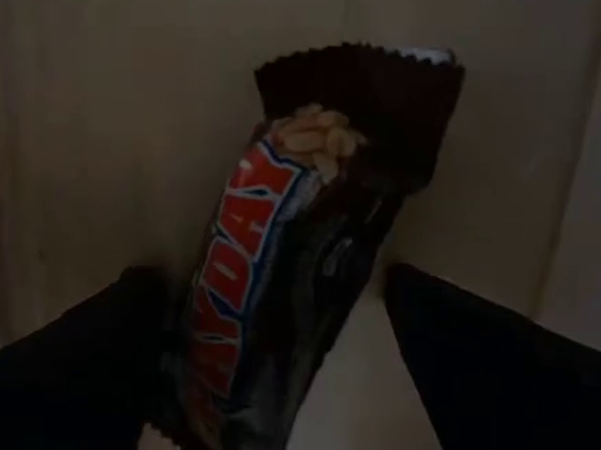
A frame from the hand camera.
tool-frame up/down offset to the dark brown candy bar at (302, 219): Up: 26 mm
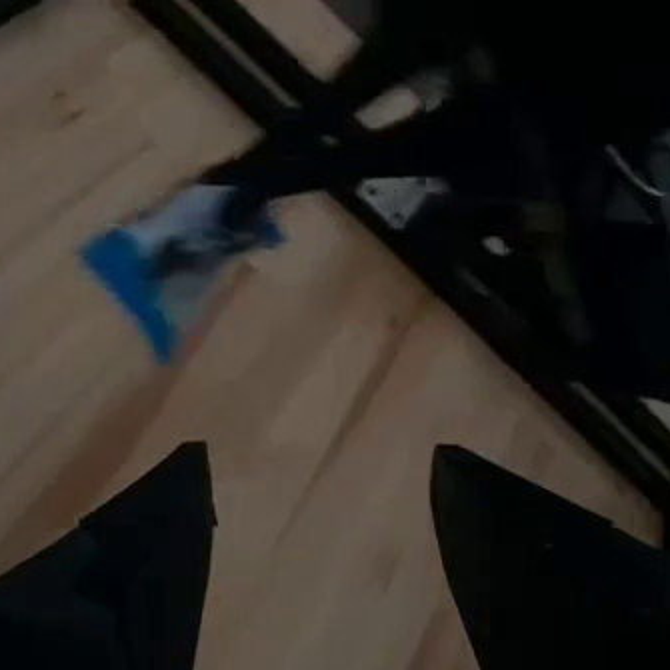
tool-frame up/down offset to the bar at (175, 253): Up: 28 mm
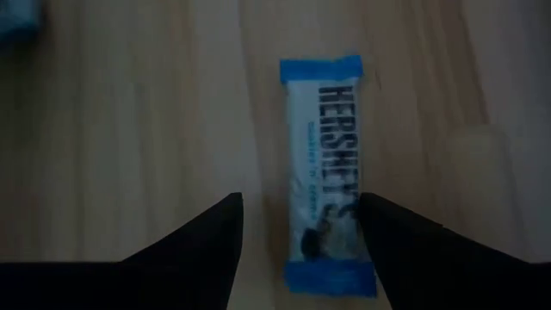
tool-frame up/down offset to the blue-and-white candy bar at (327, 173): Up: 12 mm
